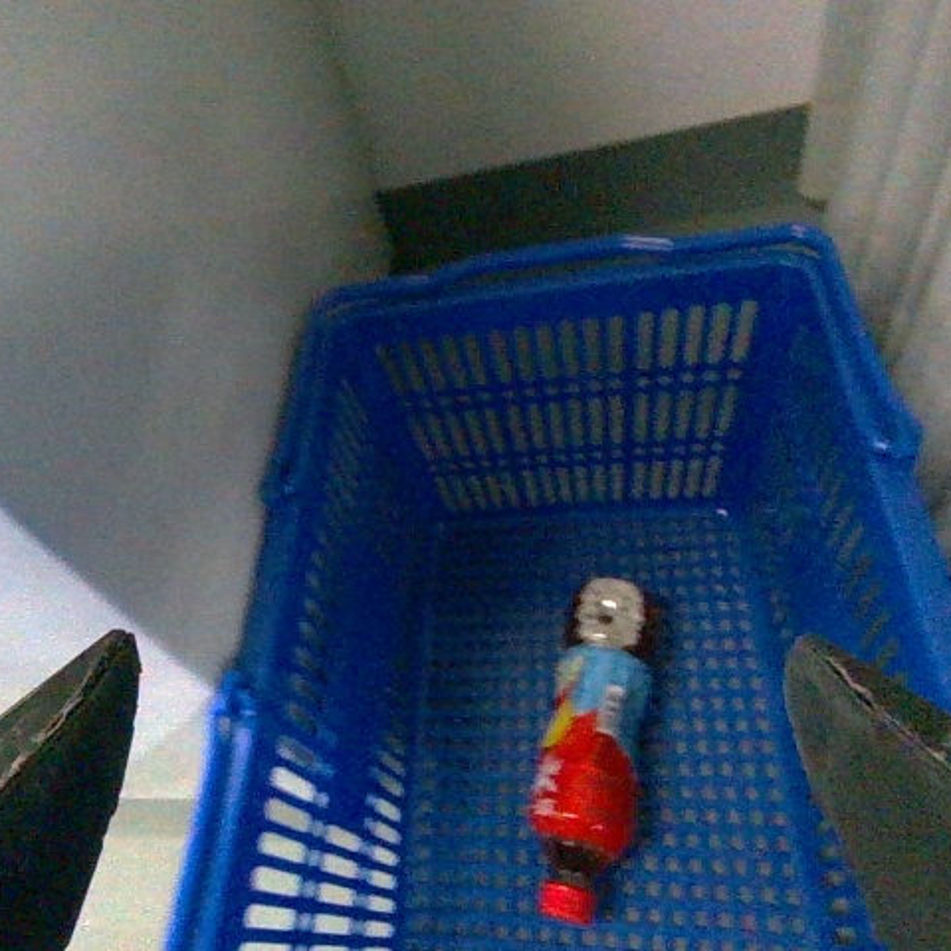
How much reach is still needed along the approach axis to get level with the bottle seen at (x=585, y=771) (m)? It's 0.267 m.
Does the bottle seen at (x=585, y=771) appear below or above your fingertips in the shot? In the shot, the bottle seen at (x=585, y=771) is below the fingertips.
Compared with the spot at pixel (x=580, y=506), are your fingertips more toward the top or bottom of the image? The fingertips are closer to the bottom edge than the spot at pixel (x=580, y=506).
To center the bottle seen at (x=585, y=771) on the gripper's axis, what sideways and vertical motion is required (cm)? Move the gripper 11.5 cm to the right and 34.0 cm down.
